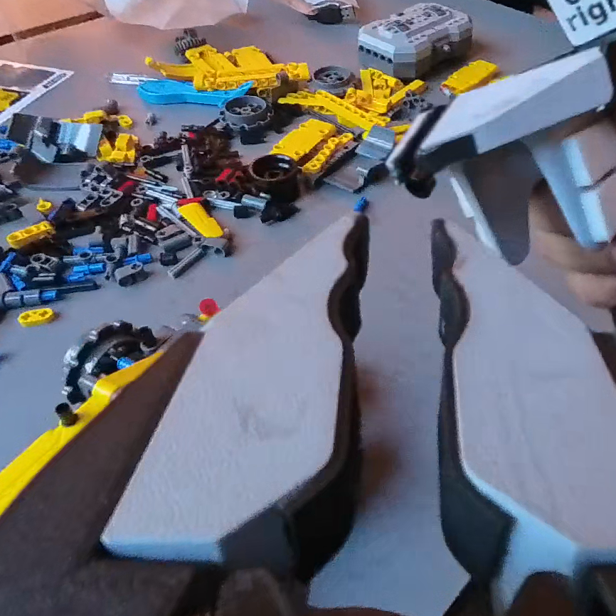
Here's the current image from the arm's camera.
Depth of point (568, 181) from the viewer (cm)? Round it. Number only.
16
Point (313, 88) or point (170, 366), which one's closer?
point (170, 366)
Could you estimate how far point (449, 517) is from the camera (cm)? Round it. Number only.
8
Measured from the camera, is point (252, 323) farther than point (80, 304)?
no
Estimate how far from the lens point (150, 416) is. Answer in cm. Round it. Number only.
9
